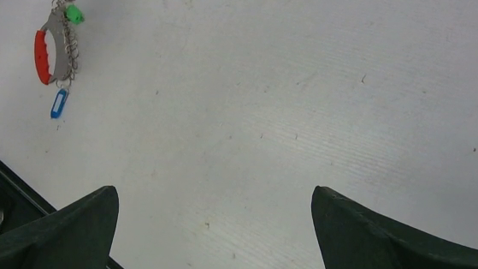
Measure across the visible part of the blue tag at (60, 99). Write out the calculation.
Actual size ≈ 5.0 cm
Opposite edges: (54, 118), (64, 89)
Size in pixels = sqrt((64 - 54)^2 + (118 - 89)^2) = 31 px
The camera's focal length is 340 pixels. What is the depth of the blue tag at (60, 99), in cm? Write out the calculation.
Depth = focal length * actual size / size in pixels = 340 * 5.0 / 31 = 54.8 cm
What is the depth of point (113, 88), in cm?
49.4
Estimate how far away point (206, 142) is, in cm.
40.2
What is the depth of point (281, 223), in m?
0.341
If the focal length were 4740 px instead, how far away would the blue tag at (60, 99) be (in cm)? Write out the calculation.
Depth = focal length * actual size / size in pixels = 4740 * 5.0 / 31 = 764.5 cm
